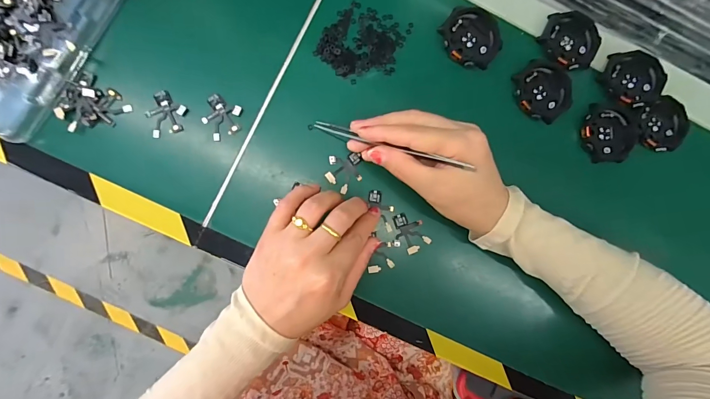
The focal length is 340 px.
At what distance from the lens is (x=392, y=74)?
29.8cm

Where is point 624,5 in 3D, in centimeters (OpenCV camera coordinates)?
(23.4, -16.8, 29.3)

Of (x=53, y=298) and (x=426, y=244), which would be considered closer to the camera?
(x=426, y=244)

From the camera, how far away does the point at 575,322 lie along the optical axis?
0.976 ft

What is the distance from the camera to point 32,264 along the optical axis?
999 mm

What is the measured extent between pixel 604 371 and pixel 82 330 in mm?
1241

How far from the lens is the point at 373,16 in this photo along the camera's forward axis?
11.77 inches

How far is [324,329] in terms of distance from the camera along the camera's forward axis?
448 mm

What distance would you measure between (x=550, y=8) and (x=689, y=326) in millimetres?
285

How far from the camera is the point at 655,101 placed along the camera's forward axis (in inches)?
12.28

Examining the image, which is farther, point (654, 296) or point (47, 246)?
point (47, 246)

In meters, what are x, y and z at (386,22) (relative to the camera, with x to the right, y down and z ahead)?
(0.028, -0.158, 0.300)

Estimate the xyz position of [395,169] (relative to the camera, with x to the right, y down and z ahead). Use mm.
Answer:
(30, -22, 247)

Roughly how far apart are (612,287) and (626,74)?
0.20 meters

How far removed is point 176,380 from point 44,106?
237 millimetres

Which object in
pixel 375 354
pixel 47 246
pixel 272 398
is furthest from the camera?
pixel 47 246

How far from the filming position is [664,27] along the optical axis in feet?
0.95

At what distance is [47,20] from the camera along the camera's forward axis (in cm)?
25.8

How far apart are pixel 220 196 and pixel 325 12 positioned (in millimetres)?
183

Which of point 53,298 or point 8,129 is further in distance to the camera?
point 53,298

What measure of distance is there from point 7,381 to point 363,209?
132.2 centimetres

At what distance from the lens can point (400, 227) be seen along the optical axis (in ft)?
0.97

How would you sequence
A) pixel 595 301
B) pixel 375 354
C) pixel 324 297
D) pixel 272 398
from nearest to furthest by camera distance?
pixel 324 297 < pixel 595 301 < pixel 272 398 < pixel 375 354
